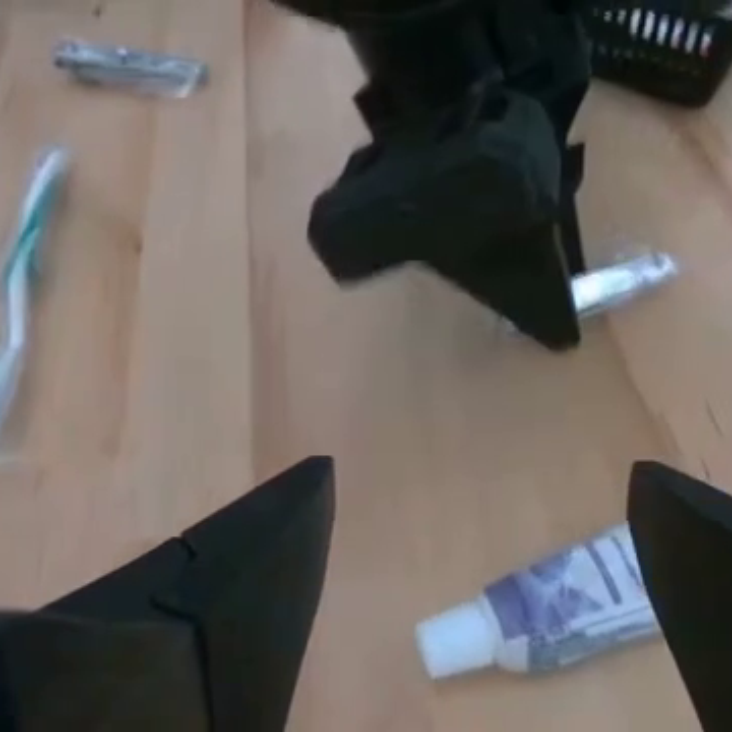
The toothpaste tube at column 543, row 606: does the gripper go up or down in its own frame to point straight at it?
down
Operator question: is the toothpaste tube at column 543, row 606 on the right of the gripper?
Yes.
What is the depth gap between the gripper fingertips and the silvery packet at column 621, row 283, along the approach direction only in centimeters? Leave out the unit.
15.5
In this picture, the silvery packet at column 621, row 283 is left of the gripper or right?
right
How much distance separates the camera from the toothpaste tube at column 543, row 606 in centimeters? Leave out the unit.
17.5
